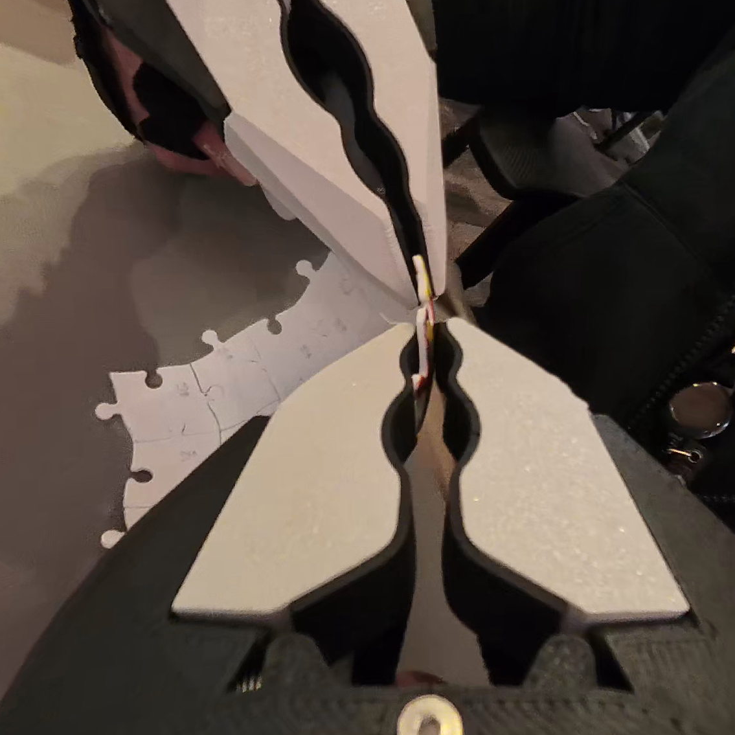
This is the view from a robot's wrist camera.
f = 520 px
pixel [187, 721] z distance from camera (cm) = 5.2
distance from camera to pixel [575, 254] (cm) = 28.8
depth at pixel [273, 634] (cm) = 6.3
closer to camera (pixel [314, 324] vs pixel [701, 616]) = pixel [701, 616]
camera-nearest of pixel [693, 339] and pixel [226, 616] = pixel [226, 616]
